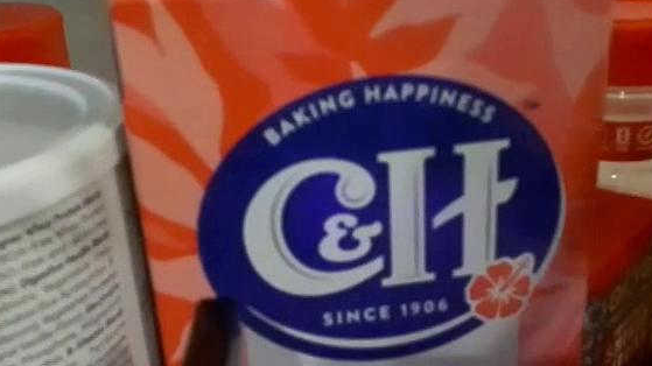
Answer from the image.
farther from camera: pixel (435, 238) or the nutrition label at (11, 315)? Format: JSON Answer: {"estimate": "pixel (435, 238)"}
farther from camera: pixel (14, 139) or pixel (504, 349)? Format: JSON Answer: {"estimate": "pixel (504, 349)"}
farther from camera: pixel (55, 33) or pixel (99, 300)? Format: JSON Answer: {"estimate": "pixel (55, 33)"}
